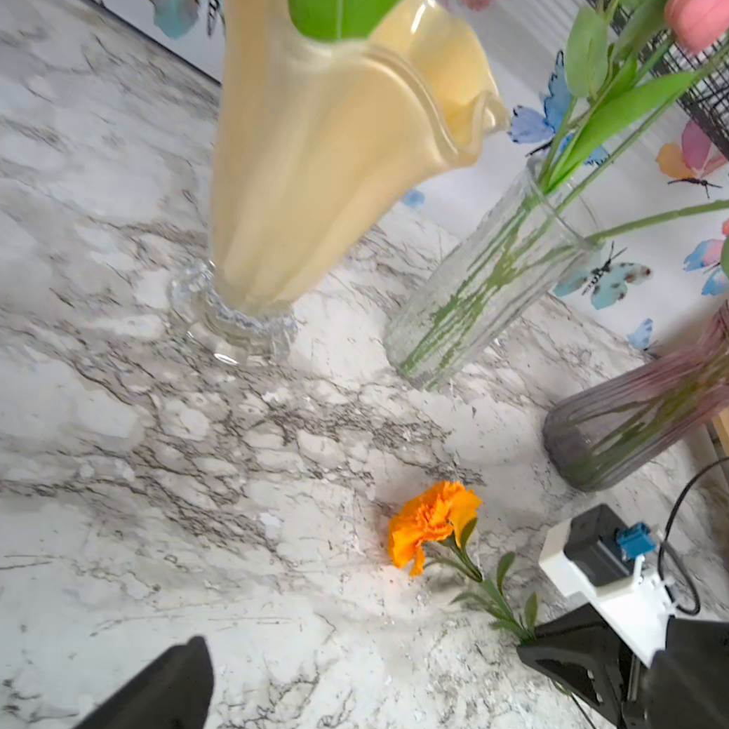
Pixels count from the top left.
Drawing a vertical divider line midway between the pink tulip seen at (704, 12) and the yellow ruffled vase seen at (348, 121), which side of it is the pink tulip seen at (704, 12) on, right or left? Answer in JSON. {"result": "right"}
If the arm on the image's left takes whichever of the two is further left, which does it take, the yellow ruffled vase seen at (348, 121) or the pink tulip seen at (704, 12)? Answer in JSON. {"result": "the yellow ruffled vase"}
